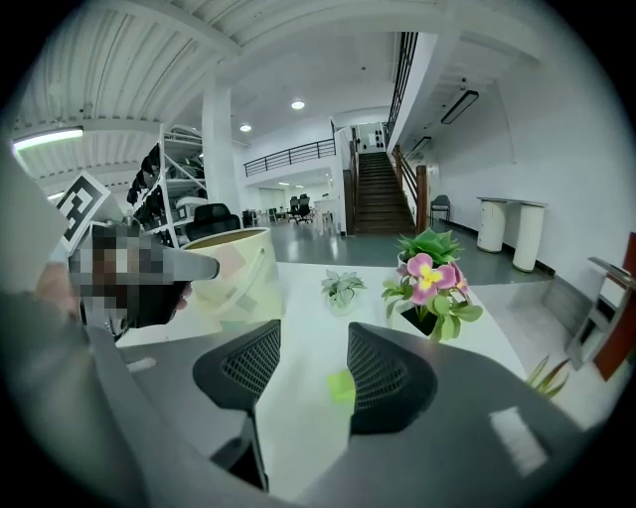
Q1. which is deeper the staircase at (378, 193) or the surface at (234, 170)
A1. The staircase at (378, 193).

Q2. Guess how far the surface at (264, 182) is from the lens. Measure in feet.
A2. 18.6 ft.

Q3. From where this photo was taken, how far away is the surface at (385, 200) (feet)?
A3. 10.3 ft.

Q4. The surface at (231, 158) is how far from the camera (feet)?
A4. 4.3 ft.

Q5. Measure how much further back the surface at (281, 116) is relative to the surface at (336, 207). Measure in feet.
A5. 4.7 ft.

